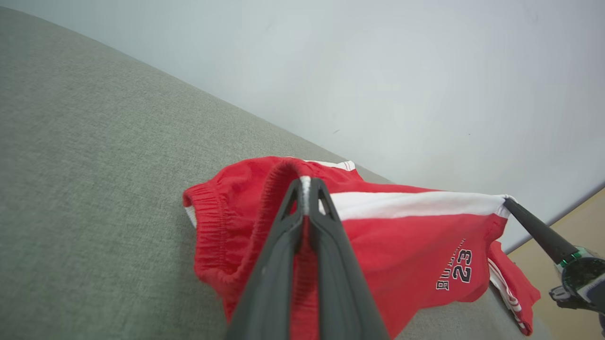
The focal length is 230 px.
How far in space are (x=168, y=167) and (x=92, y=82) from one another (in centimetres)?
12.4

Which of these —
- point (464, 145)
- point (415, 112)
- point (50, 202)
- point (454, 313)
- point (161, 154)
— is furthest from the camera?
point (464, 145)

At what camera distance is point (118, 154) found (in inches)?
6.53

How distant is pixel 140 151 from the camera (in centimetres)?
17.9

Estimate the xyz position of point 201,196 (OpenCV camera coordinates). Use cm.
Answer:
(-7.1, 1.0, 16.2)

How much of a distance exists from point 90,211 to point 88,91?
0.134 metres

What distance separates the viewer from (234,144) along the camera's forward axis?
0.839 ft

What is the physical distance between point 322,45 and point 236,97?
21.7cm

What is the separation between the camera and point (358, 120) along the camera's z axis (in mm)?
584

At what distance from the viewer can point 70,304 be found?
0.329 ft

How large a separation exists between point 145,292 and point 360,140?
1.914ft

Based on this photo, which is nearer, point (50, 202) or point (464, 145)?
point (50, 202)

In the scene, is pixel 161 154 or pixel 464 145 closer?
pixel 161 154

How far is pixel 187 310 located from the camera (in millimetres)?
126

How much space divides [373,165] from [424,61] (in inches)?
11.44

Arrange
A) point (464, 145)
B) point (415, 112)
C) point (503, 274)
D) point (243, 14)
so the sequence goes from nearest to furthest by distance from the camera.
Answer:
1. point (503, 274)
2. point (243, 14)
3. point (415, 112)
4. point (464, 145)

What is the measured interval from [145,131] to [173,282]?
0.449 feet

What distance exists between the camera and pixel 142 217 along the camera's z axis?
0.477 feet

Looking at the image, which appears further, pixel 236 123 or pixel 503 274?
pixel 503 274

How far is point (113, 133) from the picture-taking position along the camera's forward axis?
17.6 centimetres

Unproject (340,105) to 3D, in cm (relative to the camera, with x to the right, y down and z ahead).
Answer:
(9.5, -18.9, 55.4)

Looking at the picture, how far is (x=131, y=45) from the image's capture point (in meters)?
0.415

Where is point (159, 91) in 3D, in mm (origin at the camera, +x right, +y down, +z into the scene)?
(-160, -103, 252)
